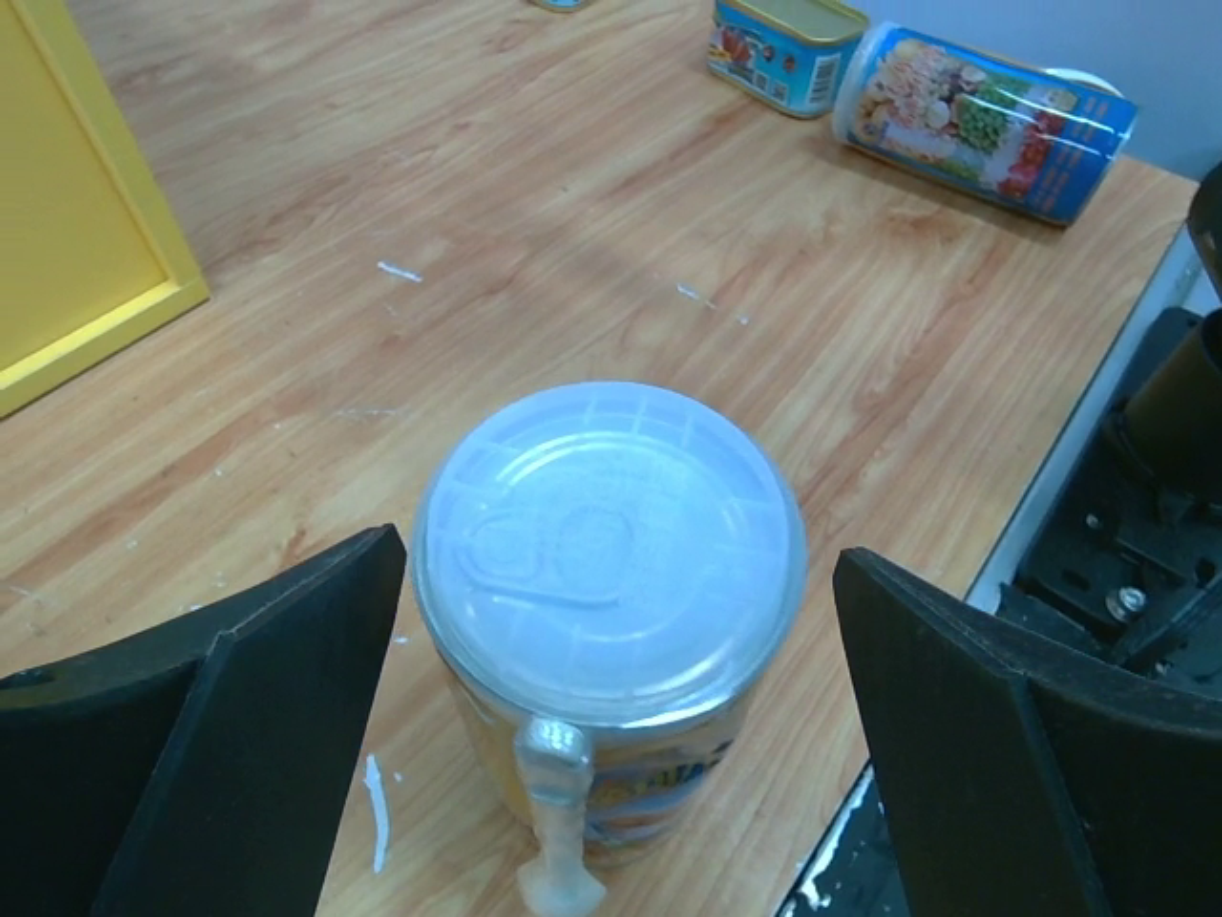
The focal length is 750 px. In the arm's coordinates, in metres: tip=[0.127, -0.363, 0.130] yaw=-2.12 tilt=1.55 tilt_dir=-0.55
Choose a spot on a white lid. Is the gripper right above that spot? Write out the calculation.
White lid: at (608, 558)
Going straight down, the gripper lands at: (619, 558)
Error right in the picture ≈ -0.003 m
Error up in the picture ≈ -0.015 m
Picture right, in the arm's axes = (cos(yaw), sin(yaw)) = (cos(-2.12), sin(-2.12)) = (-0.522, -0.853)
Picture up, in the arm's axes = (-sin(yaw), cos(yaw)) = (0.853, -0.522)
Move = error right × picture right + error up × picture up = -0.003 × (-0.522, -0.853) + (-0.015) × (0.853, -0.522) = (-0.011, 0.010) m
New position = tip + move = (0.127, -0.363) + (-0.011, 0.010) = (0.116, -0.353) m
Distance to move = √((-0.011)² + 0.010²) = 0.015 m
Lined up (within 0.02 m)? 0.015 < 0.02, so yes
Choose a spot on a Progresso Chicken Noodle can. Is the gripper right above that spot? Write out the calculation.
Progresso Chicken Noodle can: at (1028, 138)
Going straight down, the gripper lands at: (619, 558)
Error right in the picture ≈ 0.205 m
Error up in the picture ≈ 0.295 m
Picture right, in the arm's axes = (cos(yaw), sin(yaw)) = (cos(-2.12), sin(-2.12)) = (-0.522, -0.853)
Picture up, in the arm's axes = (-sin(yaw), cos(yaw)) = (0.853, -0.522)
Move = error right × picture right + error up × picture up = 0.205 × (-0.522, -0.853) + 0.295 × (0.853, -0.522) = (0.145, -0.329) m
New position = tip + move = (0.127, -0.363) + (0.145, -0.329) = (0.272, -0.692) m
Distance to move = √(0.145² + (-0.329)²) = 0.360 m
Lined up (within 0.02 m)? 0.360 ≥ 0.02, so no
